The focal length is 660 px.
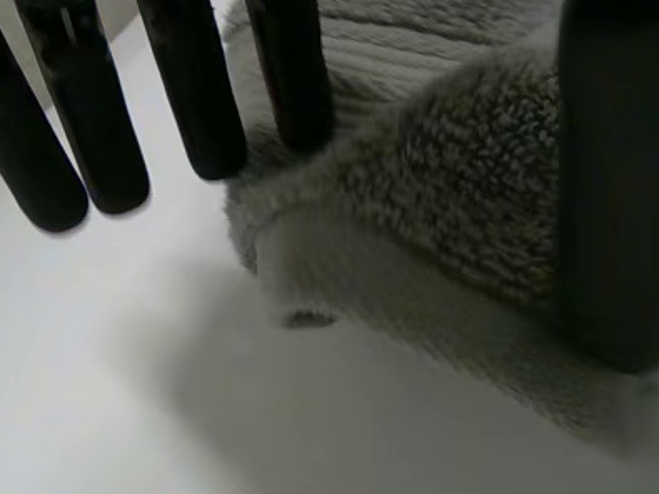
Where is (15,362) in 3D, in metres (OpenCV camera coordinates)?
(-0.125, 0.046, 0.249)

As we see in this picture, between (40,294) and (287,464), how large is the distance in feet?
0.621

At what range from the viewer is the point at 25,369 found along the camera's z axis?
0.784ft

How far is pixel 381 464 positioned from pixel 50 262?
0.227 meters

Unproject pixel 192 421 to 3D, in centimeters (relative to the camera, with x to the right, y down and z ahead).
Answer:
(-3.5, 4.5, 16.3)

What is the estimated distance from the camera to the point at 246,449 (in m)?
0.147

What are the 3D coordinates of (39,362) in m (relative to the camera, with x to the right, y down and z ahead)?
(-0.110, 0.044, 0.236)

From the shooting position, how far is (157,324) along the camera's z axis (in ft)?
0.671

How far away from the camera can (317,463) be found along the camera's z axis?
0.136 m

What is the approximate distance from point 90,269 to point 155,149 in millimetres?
78

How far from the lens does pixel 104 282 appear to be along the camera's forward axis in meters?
0.250

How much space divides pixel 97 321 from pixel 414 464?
145 millimetres

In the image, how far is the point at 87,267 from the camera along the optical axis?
0.268 metres

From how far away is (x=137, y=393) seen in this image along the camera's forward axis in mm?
184

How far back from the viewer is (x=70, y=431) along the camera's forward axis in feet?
0.626

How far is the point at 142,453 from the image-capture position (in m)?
0.165

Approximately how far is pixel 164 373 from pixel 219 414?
3.3cm
